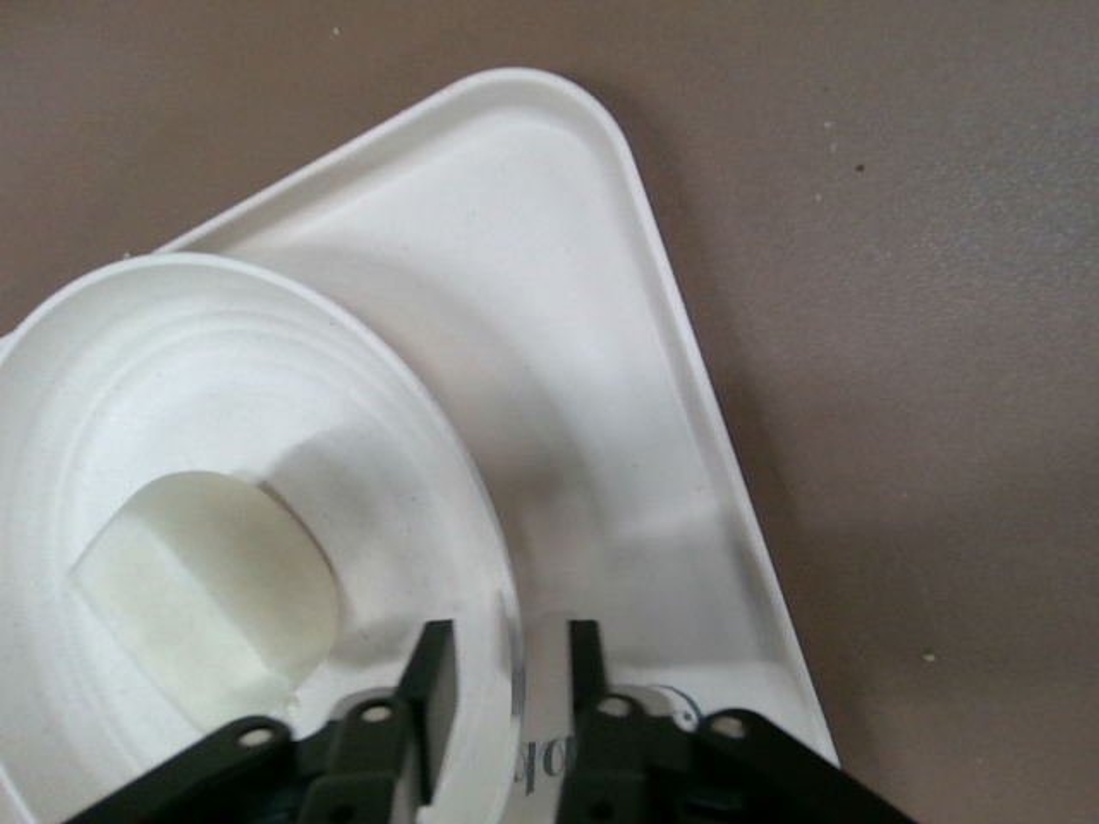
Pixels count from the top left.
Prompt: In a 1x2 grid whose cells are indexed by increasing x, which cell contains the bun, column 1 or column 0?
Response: column 0

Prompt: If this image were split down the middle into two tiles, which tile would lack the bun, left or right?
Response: right

